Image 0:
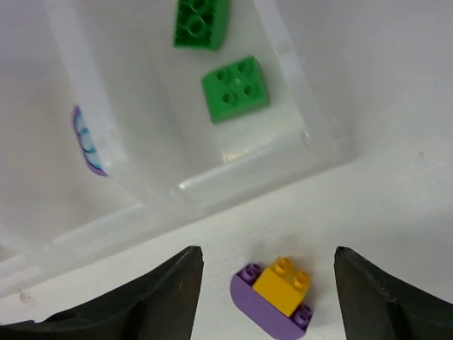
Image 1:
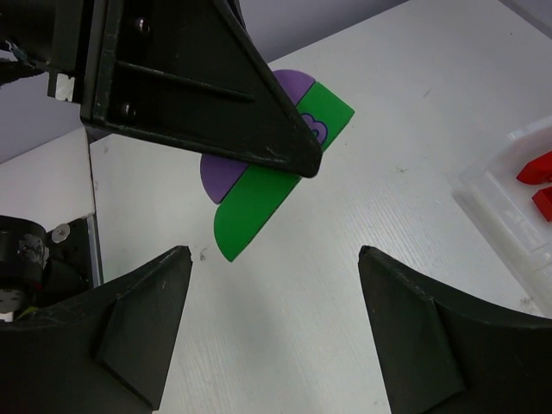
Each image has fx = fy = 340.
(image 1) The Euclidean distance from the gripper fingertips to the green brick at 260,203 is 0.023 m.
